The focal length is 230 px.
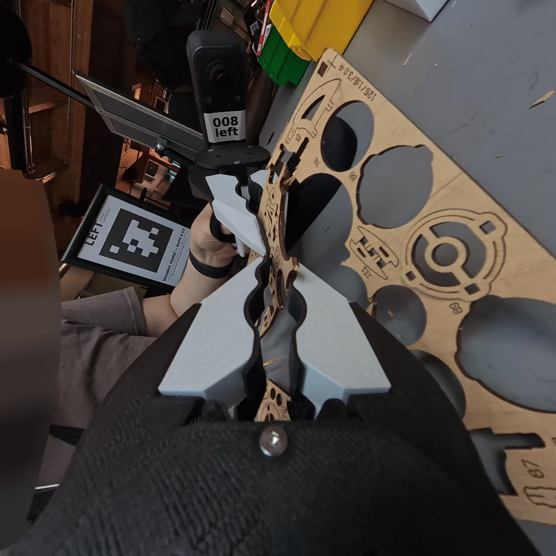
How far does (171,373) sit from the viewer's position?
0.07 metres

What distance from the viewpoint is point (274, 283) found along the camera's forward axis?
0.457 ft

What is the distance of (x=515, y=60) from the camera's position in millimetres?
106

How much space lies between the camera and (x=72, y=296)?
194.40 inches

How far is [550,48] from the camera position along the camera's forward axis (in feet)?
0.31

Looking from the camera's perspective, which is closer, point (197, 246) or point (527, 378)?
point (527, 378)

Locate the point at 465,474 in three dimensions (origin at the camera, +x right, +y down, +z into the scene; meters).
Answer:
(0.039, 0.041, 0.048)

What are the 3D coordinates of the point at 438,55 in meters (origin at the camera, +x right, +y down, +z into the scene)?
(0.104, -0.144, 0.151)

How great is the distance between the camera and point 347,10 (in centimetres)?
28.3

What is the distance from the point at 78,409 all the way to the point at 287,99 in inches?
28.03

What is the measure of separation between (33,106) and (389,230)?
16.735ft

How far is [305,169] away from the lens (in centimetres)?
11.3

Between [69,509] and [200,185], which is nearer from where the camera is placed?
[69,509]

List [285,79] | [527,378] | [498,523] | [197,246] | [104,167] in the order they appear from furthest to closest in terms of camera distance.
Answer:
[104,167] → [285,79] → [197,246] → [527,378] → [498,523]

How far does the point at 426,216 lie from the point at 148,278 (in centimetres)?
76.3

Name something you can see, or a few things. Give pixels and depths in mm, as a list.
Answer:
- plywood sheet (451, 195): 72 mm

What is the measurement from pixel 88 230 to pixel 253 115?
2.129 ft

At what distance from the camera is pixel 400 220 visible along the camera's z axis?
0.432ft
